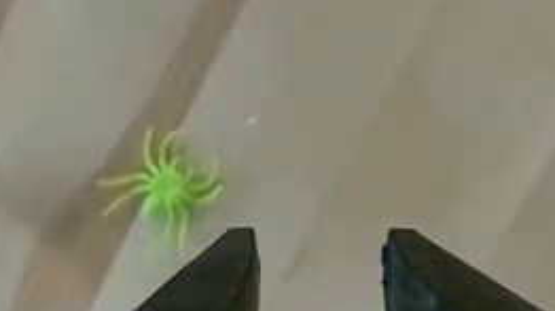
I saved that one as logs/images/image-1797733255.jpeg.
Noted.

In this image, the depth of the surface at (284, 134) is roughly 18 centimeters.
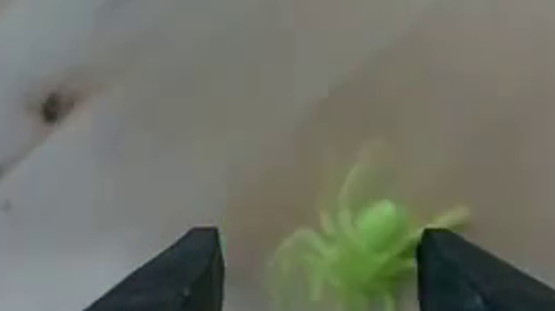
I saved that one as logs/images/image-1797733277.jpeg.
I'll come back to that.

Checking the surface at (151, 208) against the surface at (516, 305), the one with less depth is the surface at (516, 305).
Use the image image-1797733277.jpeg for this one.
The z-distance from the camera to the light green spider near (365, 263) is 11 centimeters.
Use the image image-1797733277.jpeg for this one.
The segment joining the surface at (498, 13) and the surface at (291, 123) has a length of 4 centimeters.
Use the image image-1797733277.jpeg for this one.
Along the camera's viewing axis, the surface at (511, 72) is 10 centimeters out.
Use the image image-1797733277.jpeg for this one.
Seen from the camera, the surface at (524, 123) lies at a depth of 11 centimeters.
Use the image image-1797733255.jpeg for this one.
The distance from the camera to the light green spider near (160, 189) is 19 centimeters.
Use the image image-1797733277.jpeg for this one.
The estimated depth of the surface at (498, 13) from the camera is 10 centimeters.
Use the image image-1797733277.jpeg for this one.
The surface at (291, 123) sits 11 centimeters from the camera.
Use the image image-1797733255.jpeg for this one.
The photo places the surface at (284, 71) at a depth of 18 centimeters.
